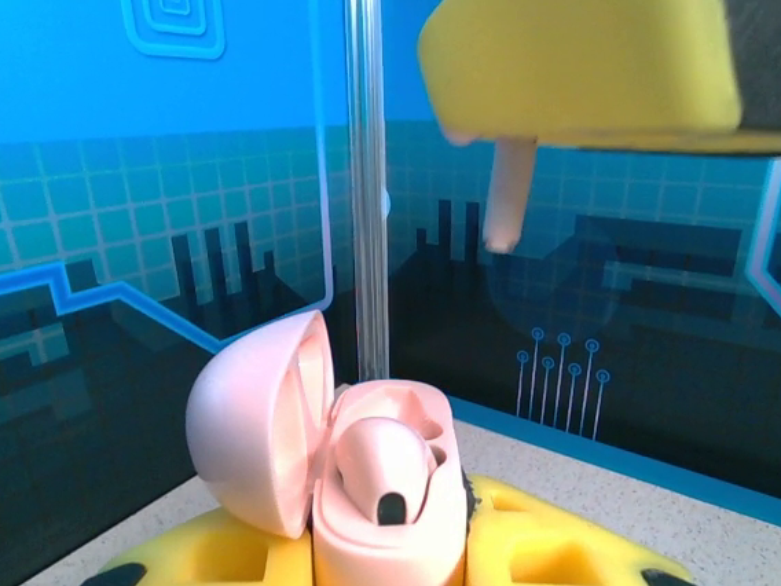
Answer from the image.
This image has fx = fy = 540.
Compute the position of the earbud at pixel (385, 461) relative to the camera in centimeters. Axis convention: x right, y down, z forward.

(0.0, 1.8, 6.5)

